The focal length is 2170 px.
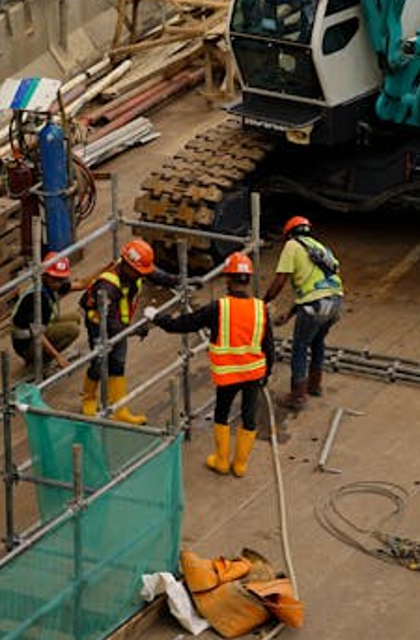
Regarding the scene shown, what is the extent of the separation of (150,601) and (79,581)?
84cm

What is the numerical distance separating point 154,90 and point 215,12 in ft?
5.73

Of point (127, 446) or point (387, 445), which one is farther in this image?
point (387, 445)

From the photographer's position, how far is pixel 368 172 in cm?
1866

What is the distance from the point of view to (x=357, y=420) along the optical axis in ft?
52.0

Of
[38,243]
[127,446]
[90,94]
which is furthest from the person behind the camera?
[90,94]

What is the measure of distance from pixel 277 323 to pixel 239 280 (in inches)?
122

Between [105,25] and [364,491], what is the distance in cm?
1094

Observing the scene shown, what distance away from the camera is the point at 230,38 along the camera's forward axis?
59.9 ft

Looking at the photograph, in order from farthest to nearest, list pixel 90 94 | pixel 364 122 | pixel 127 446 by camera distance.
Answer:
1. pixel 90 94
2. pixel 364 122
3. pixel 127 446

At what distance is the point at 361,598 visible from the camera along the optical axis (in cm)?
1336

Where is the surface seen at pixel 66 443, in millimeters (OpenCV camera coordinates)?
(-863, 739, 13079)

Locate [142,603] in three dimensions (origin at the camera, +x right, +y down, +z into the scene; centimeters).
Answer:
(-40, 169, 1301)

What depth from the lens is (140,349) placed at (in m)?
17.4

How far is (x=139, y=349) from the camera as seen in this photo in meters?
17.4

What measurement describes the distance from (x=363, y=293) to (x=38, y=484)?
222 inches

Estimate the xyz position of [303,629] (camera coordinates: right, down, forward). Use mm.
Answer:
(552, 1832, 12934)

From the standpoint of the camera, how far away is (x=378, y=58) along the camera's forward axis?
1839cm

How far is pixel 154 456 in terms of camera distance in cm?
1275

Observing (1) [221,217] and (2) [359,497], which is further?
(1) [221,217]

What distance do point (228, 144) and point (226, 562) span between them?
6391mm

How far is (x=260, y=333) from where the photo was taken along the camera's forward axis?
14.5 metres
